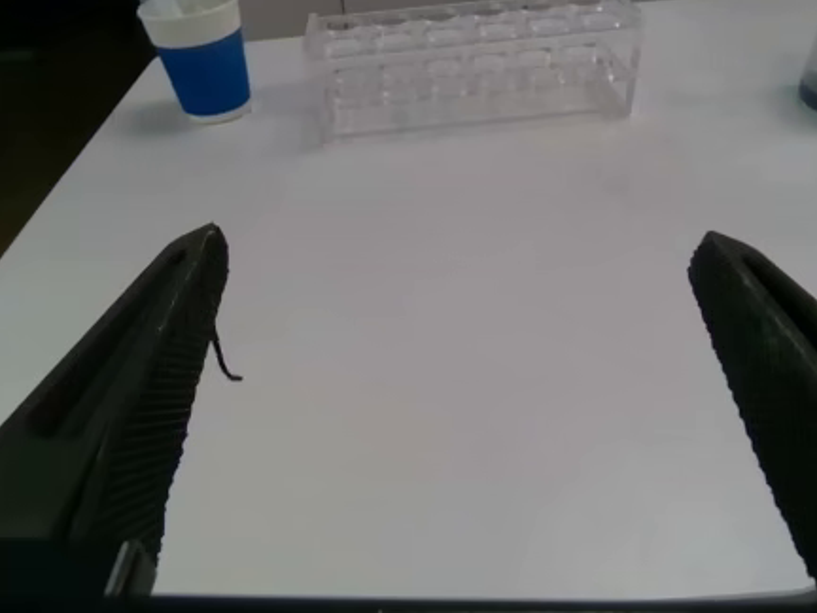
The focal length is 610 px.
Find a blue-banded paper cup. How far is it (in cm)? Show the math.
Position in the image: (195, 38)
Edges: (162, 61), (242, 50)
Size in pixels = sqrt((242 - 162)**2 + (61 - 50)**2) = 81 px
Actual size ~ 6.2 cm
Depth = focal length * actual size / size in pixels = 610 * 6.2 / 81 = 46.7 cm
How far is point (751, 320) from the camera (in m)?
0.097
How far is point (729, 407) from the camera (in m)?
0.259
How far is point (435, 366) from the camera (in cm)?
29.1
